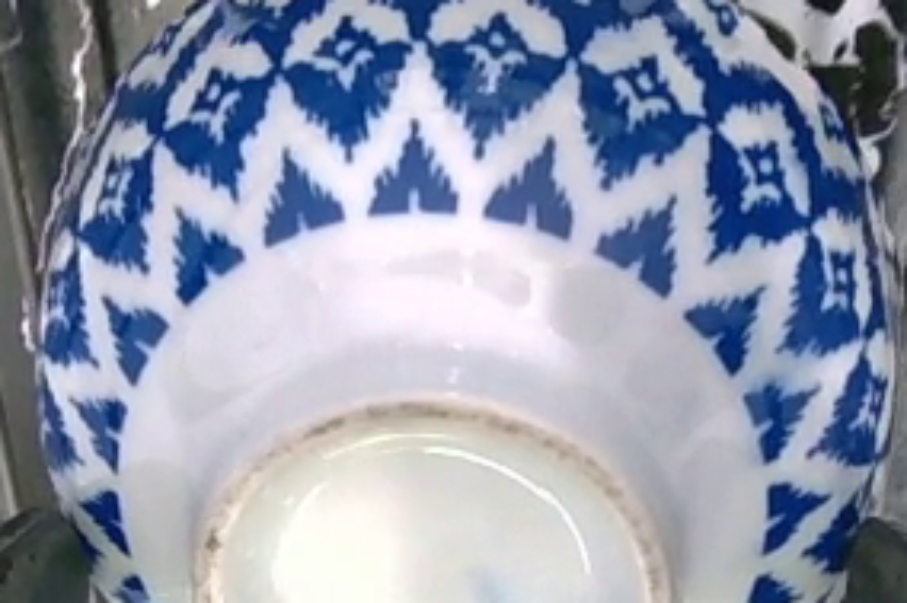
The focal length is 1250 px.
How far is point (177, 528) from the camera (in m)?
0.128
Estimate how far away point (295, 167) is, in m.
0.123
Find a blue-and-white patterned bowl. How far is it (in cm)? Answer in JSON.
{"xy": [464, 346], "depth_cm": 11.7}
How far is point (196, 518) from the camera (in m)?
0.125
